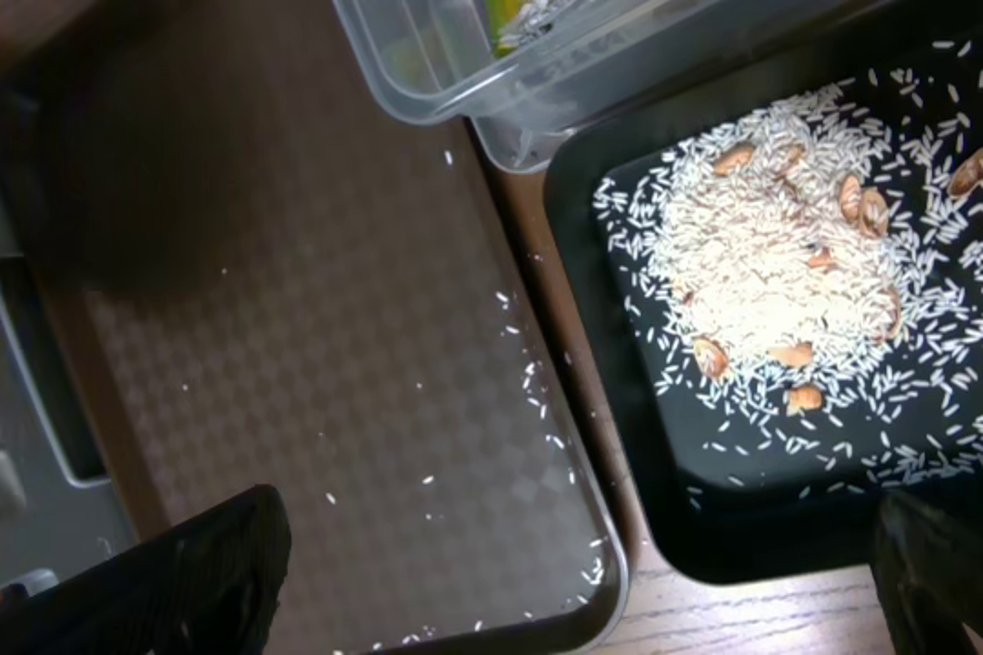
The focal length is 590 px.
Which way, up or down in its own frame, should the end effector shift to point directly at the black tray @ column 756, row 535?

Down

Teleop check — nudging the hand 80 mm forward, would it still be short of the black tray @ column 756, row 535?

Yes

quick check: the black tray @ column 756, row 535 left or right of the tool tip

right

